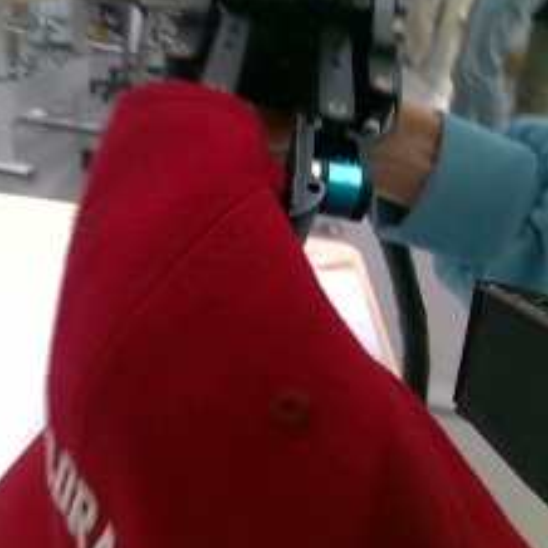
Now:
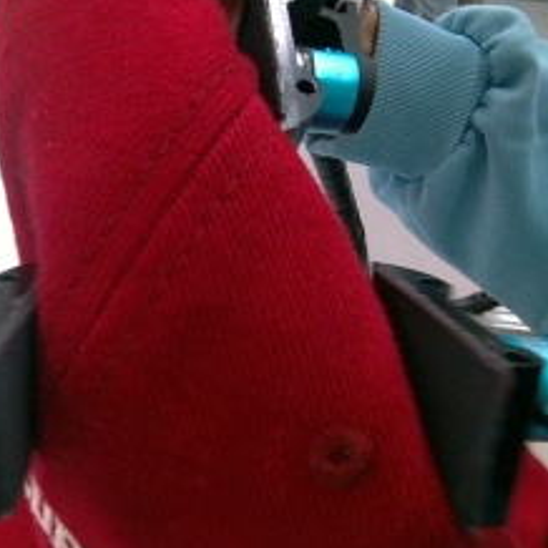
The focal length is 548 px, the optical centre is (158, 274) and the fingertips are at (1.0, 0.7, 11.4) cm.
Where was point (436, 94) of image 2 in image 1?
[496, 193]
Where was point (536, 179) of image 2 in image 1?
out of view
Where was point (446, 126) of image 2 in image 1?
[505, 222]
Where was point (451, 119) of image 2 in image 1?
[510, 216]
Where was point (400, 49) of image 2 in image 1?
[462, 154]
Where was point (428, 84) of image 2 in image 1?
[488, 184]
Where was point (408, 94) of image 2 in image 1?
[469, 192]
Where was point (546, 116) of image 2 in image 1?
out of view
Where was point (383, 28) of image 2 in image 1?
[446, 136]
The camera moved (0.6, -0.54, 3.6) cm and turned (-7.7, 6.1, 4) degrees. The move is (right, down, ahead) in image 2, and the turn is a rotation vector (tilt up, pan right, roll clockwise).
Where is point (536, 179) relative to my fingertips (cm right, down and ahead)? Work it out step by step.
In image 1: out of view, so can't triangulate
Estimated depth ≈ 23.1 cm
Right of the camera ≈ 16.1 cm
Down from the camera ≈ -4.0 cm
From the fingertips = (right, down, depth) − fingertips = (16.1, -4.0, 23.1) − (1.0, 0.7, 11.4) = (15.1, -4.7, 11.7) cm
Between the fingers? no
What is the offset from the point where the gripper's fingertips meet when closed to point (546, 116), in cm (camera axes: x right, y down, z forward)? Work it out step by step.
In image 1: out of view, so can't triangulate
Estimated depth ≈ 22.5 cm
Right of the camera ≈ 16.1 cm
Down from the camera ≈ -6.5 cm
From the fingertips = (right, down, depth) − fingertips = (16.1, -6.5, 22.5) − (1.0, 0.7, 11.4) = (15.1, -7.2, 11.1) cm
Between the fingers? no
